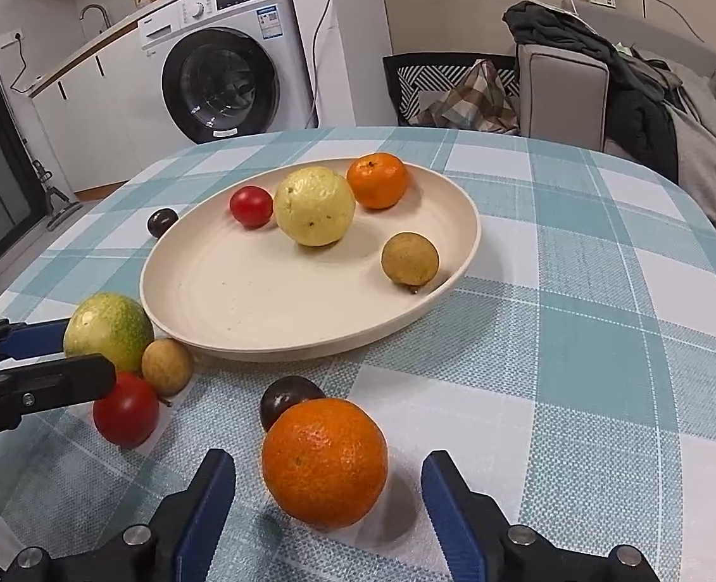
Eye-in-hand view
Operator: Work out how far pixel (x=467, y=497) is from the camera's viewpoint. Measure in millimetres.
Robot: 82
Operator: How far back from the lens is pixel (x=313, y=78), in millimetres?
Robot: 1146
Operator: Depth-wise, pixel (x=577, y=447) or pixel (x=255, y=48): which comes first?
Robot: pixel (x=577, y=447)
Operator: Pixel (x=546, y=301) and pixel (x=134, y=260): which of them is farther from the lens?
Robot: pixel (x=134, y=260)
Operator: What's the camera depth reading for pixel (x=540, y=274), in millimetres?
Robot: 207
Operator: What's the distance between pixel (x=546, y=301) and pixel (x=577, y=447), in millimetres?
Robot: 85
